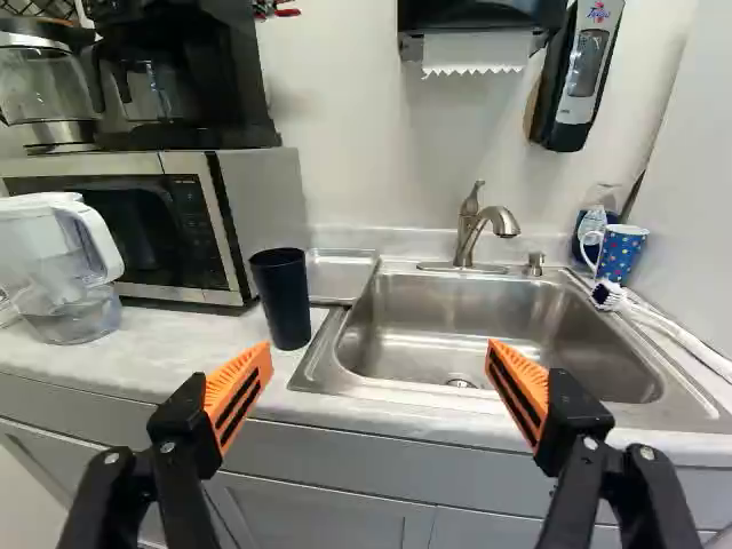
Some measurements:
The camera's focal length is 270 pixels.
How far does the camera sit from the table at (x=167, y=352) in mm? A rough figure will do. Number only.

483

Find the real distance, not the image one, between the table at (x=167, y=352) and the black cup at (x=281, y=303). Use mm. A rough figure will do. Number only.

240

the surface at (x=595, y=103) vs the black cup at (x=281, y=303), which is further away

surface at (x=595, y=103)

Of the surface at (x=256, y=520) and the surface at (x=375, y=299), which is a longer way from the camera?

surface at (x=375, y=299)

how far the surface at (x=256, y=520) from the tray at (x=340, y=277)
Use mm. A rough figure will do. Number only.

533

Are the camera and the tray at (x=340, y=277) separated by more than 300 mm?

Yes

What's the camera depth reading for the surface at (x=621, y=245) in mm? A rough figure will do. Number only.

632

